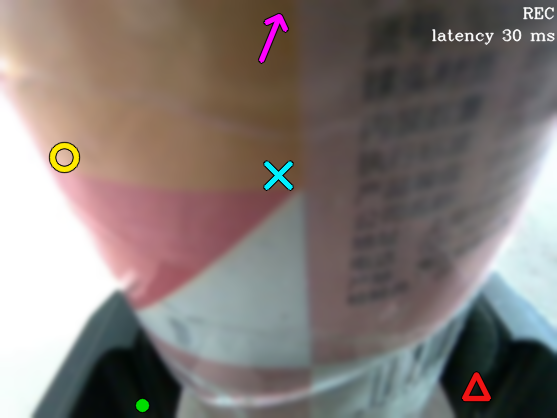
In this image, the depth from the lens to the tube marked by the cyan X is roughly 3cm.
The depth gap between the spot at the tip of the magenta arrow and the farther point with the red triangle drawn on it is 3cm.
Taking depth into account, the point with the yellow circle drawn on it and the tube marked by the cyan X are 3cm apart.
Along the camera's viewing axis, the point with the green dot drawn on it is 7cm out.
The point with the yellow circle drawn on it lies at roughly 4cm from the camera.
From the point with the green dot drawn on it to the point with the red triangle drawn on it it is 6cm.
